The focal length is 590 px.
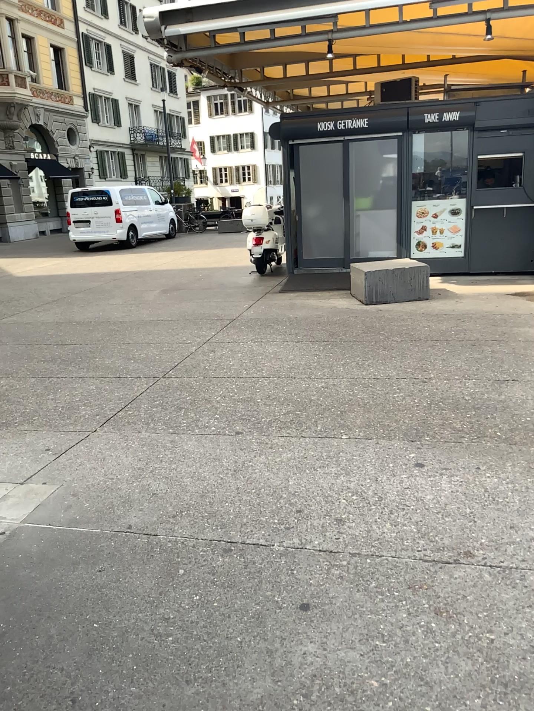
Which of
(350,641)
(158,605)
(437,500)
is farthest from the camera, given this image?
(437,500)

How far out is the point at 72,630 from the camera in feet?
6.64

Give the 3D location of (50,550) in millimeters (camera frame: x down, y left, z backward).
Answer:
(851, 906, -2488)

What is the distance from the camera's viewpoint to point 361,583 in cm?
218

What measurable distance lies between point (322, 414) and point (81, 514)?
5.43 feet

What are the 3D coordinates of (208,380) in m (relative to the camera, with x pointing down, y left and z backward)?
(0.26, 0.44, -4.60)

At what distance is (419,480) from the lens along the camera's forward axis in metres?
2.88

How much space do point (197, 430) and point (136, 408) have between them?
0.66m

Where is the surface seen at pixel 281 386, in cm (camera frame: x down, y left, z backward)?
(28, -11, -437)

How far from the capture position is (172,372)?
16.0ft

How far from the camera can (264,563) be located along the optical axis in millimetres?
2324

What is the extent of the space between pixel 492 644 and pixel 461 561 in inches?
16.6

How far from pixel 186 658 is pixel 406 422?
2101 mm

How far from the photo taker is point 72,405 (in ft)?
14.0

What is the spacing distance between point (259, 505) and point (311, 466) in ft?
1.51

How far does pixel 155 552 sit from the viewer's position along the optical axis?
7.98 ft

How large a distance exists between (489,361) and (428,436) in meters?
1.52

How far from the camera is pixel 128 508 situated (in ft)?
9.14

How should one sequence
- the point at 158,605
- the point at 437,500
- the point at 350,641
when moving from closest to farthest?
the point at 350,641 → the point at 158,605 → the point at 437,500

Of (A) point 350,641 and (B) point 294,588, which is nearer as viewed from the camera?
(A) point 350,641

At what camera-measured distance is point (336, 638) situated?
1.92 metres

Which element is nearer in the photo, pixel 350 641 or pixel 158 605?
pixel 350 641
